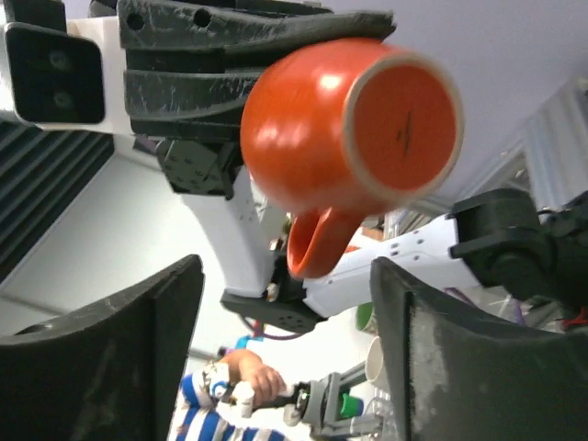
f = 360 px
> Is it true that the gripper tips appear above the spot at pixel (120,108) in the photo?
No.
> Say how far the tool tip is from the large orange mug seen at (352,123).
0.073 m, roughly.
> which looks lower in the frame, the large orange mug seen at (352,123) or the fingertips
The fingertips are lower in the frame.
